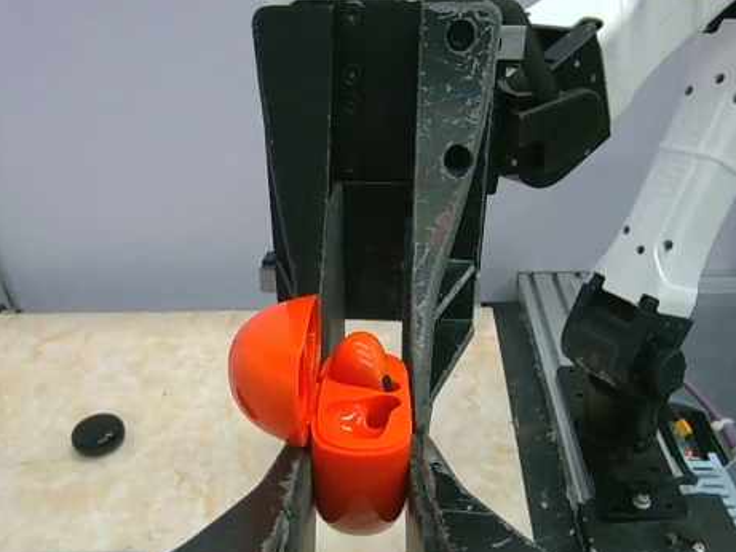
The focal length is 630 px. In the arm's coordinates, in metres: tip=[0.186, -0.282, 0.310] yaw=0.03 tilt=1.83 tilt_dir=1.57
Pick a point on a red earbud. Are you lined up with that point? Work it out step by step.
Red earbud: at (371, 367)
Spot straight below the gripper: (364, 451)
Offset right in the picture ≈ 0.004 m
Offset up in the picture ≈ 0.003 m
Picture right, in the arm's axes = (cos(yaw), sin(yaw)) = (cos(0.03), sin(0.03)) = (1.000, 0.030)
Picture up, in the arm's axes = (-sin(yaw), cos(yaw)) = (-0.030, 1.000)
Move = offset right * picture right + offset up * picture up = 0.004 * (1.000, 0.030) + 0.003 * (-0.030, 1.000) = (0.004, 0.003) m
Target = tip + move = (0.186, -0.282) + (0.004, 0.003) = (0.190, -0.279) m
Length of the move = sqrt(0.004^2 + 0.003^2) = 0.005 m
Lined up (within 0.02 m)? 0.005 < 0.02, so yes
